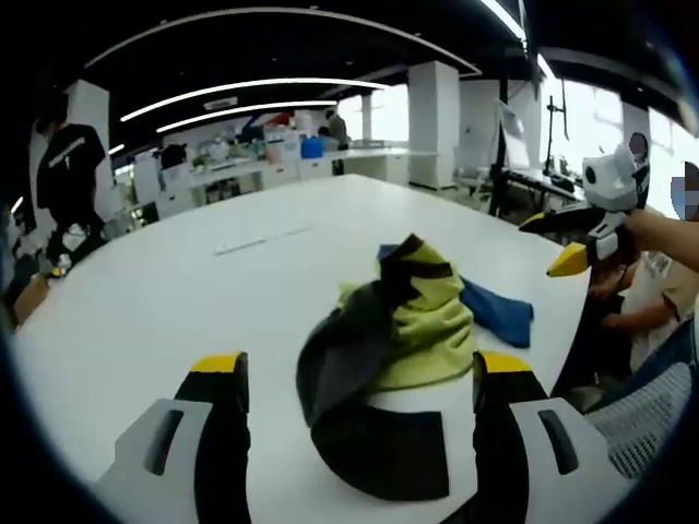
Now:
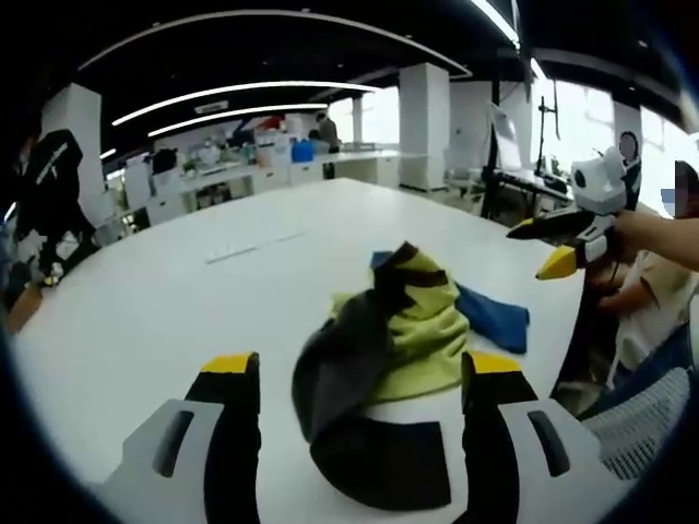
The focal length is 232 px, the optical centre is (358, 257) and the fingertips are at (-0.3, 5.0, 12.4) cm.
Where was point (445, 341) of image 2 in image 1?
[449, 332]
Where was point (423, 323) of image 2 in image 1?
[427, 314]
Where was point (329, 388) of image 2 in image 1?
[333, 374]
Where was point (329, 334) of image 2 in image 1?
[335, 323]
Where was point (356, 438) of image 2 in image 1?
[360, 425]
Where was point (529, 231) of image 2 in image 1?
[540, 226]
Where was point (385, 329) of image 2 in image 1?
[390, 319]
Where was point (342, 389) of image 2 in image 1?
[346, 376]
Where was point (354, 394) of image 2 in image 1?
[357, 381]
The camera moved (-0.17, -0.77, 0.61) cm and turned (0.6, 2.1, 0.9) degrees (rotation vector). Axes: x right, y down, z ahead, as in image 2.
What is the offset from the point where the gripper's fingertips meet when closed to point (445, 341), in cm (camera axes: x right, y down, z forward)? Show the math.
Same point in image 1: (449, 332)
Lens distortion: small
Without the rotation = (449, 332) rotated by (-0.6, -2.1, -0.9) degrees = (441, 332)
Parallax in y = 332 - 341 = -9 px, too small to triangulate
Depth ≈ 23.2 cm
Right of the camera ≈ 9.6 cm
Down from the camera ≈ 9.2 cm
Offset = (right, down, depth) - fingertips = (9.6, 9.2, 23.2) - (-0.3, 5.0, 12.4) = (9.9, 4.2, 10.8) cm
Would closing now pinch that exact spot? no
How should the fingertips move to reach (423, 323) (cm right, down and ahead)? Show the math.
Same point in image 1: (427, 314)
Lens distortion: small
Without the rotation = (427, 314) rotated by (-0.6, -2.1, -0.9) degrees = (419, 315)
Parallax in y = 315 - 323 = -8 px, too small to triangulate
Depth ≈ 24.7 cm
Right of the camera ≈ 7.3 cm
Down from the camera ≈ 7.4 cm
Offset = (right, down, depth) - fingertips = (7.3, 7.4, 24.7) - (-0.3, 5.0, 12.4) = (7.6, 2.4, 12.3) cm
Would closing now pinch that exact spot? no
